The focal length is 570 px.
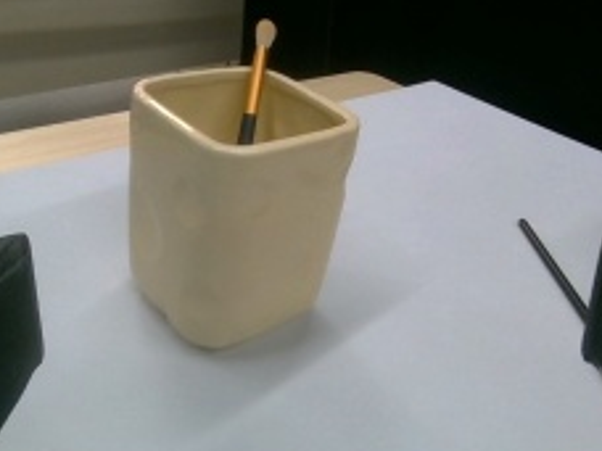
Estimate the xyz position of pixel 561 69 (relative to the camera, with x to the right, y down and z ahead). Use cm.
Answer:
(50.1, -30.3, 114.6)

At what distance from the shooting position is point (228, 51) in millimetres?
1897

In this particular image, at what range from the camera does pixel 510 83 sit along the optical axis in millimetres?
1226

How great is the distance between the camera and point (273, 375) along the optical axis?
0.881ft

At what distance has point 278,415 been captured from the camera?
9.86 inches

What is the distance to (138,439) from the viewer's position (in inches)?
8.93

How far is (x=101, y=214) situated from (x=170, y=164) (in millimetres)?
142

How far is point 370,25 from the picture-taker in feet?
4.719

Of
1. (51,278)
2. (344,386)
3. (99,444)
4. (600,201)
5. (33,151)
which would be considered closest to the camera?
(99,444)

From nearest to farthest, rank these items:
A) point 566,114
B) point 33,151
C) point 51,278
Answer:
point 51,278 < point 33,151 < point 566,114

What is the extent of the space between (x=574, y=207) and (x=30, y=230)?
1.320ft

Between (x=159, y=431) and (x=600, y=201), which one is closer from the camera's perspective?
(x=159, y=431)

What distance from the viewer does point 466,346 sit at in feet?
1.017

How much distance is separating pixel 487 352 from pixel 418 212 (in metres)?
0.136

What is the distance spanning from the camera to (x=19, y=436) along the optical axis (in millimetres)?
217

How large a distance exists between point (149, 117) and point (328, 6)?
1377 millimetres

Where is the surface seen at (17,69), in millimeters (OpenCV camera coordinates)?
(-722, -396, 1386)

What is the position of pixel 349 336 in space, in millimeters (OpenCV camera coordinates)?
(25, 58, 301)

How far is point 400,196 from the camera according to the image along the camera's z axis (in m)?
0.437

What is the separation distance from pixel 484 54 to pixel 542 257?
37.99 inches

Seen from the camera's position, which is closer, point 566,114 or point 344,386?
point 344,386

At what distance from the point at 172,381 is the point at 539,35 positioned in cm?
113.5

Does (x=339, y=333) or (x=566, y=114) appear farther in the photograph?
(x=566, y=114)
